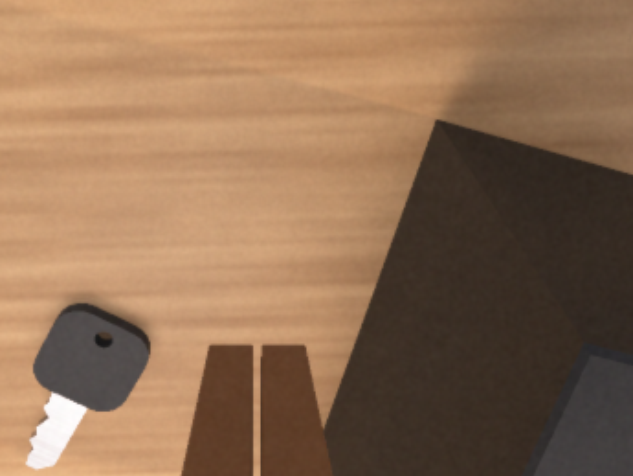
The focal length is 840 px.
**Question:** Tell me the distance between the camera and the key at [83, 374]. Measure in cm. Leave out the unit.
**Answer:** 18.3

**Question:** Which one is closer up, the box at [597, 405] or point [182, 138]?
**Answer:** box at [597, 405]

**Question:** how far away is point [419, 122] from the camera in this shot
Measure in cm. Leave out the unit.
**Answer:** 16.7

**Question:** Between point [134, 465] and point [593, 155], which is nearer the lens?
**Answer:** point [593, 155]

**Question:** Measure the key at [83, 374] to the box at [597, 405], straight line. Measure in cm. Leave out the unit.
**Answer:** 12.2

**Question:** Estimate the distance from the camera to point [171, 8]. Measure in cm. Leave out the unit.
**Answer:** 15.5

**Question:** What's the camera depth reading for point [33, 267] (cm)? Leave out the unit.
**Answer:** 17.6

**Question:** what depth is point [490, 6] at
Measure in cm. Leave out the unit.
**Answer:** 15.8

